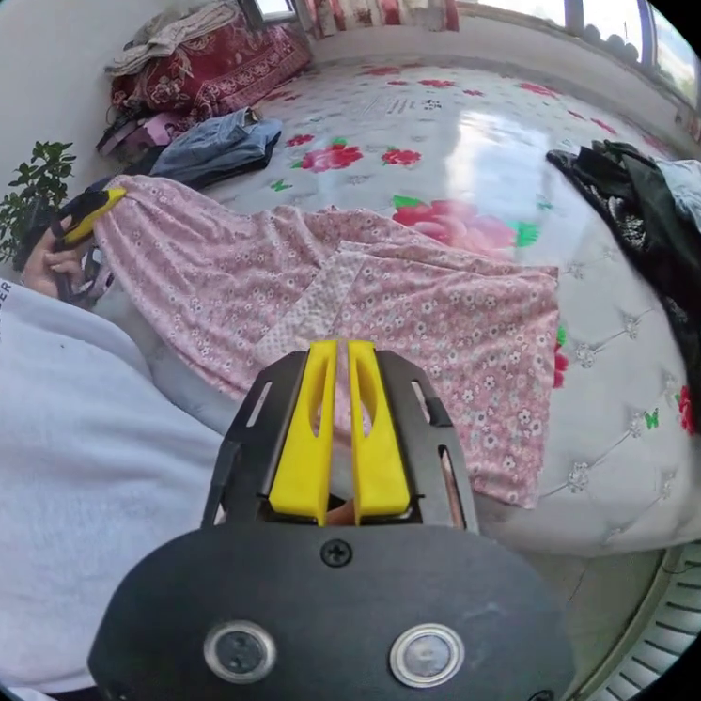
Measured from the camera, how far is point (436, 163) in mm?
445

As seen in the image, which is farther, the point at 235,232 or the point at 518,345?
the point at 235,232

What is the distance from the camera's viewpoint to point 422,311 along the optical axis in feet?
1.014

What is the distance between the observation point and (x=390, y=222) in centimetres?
37.2

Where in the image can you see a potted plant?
[35,190]

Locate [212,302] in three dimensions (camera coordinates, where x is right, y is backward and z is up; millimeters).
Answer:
(-213, -368, 76)

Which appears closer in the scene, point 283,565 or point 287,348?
point 283,565

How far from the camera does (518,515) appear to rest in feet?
0.687

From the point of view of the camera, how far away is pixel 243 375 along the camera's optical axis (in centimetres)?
31.0

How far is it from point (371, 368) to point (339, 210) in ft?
1.329

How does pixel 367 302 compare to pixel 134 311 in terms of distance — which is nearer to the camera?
pixel 367 302

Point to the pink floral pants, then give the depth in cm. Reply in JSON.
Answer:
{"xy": [400, 312], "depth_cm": 31.3}

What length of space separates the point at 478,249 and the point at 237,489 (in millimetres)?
398

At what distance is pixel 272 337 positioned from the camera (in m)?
0.325

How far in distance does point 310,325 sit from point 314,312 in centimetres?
2.0

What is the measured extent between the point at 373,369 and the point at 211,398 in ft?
0.975

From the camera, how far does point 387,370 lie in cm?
9.9

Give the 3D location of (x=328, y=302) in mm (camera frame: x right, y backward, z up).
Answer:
(-28, -334, 63)

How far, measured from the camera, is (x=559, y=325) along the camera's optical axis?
279mm

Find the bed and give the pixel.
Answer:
(626, 415)
